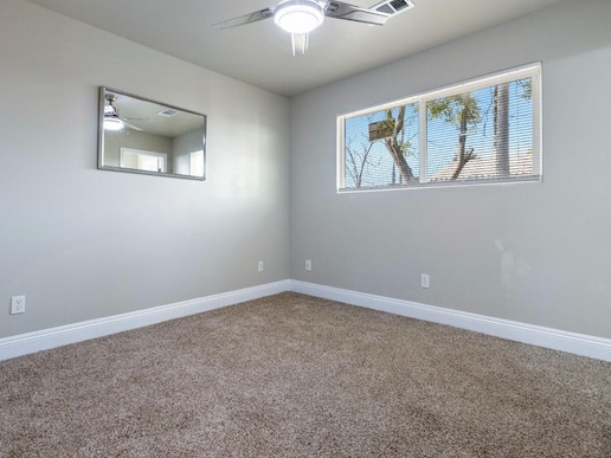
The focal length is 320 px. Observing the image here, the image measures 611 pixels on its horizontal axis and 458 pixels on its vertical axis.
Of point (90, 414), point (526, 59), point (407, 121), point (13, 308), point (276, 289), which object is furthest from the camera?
point (276, 289)

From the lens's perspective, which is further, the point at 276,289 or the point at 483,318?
the point at 276,289

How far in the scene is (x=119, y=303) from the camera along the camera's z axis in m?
2.69

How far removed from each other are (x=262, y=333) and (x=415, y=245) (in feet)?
5.55

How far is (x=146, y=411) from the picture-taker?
1571 mm

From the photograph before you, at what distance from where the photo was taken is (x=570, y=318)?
2.47 meters

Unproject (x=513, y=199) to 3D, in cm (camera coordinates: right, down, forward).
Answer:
(166, -24, 268)

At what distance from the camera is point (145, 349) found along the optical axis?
232 centimetres

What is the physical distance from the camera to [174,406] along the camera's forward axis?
1.62 m

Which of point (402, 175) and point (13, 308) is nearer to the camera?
point (13, 308)

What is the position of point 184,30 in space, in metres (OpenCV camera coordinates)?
(-1.02, -1.67, 2.56)

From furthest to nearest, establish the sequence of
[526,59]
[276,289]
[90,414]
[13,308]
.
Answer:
[276,289] > [526,59] > [13,308] > [90,414]

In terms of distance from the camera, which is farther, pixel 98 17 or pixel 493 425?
pixel 98 17

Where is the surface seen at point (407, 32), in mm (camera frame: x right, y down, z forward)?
(856, -1670, 2729)

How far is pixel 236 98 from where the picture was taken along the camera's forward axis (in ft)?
11.9

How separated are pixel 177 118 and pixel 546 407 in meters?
3.47

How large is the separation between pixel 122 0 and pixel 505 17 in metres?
2.91

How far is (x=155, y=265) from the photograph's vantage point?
2.94m

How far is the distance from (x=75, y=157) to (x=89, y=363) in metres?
1.57

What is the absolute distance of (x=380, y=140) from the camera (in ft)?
11.6

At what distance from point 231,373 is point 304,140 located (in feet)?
9.81

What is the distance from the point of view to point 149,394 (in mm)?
1726

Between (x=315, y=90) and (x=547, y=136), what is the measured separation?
2474 millimetres
